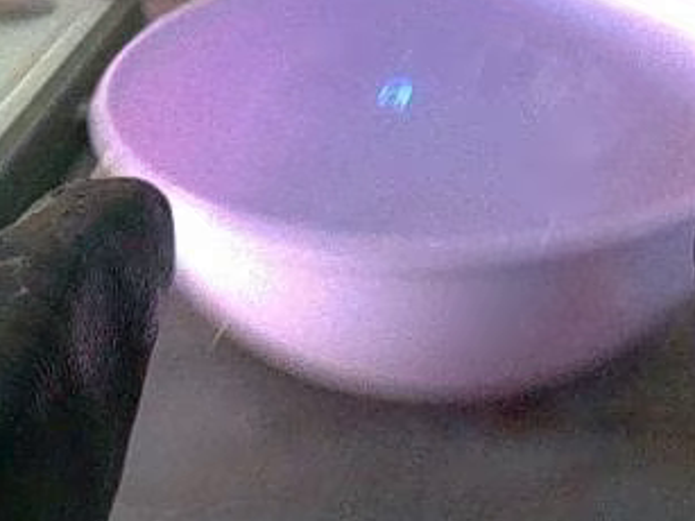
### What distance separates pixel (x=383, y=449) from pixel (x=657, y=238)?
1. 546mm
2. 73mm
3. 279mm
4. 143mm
2

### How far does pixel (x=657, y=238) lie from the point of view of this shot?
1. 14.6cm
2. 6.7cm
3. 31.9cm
1

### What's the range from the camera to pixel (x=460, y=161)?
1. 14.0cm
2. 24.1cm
2

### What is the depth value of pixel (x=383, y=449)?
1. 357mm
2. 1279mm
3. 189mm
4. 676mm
3

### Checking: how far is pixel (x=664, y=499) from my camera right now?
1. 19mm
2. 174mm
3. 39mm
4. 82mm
2

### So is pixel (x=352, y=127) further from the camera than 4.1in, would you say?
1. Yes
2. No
1

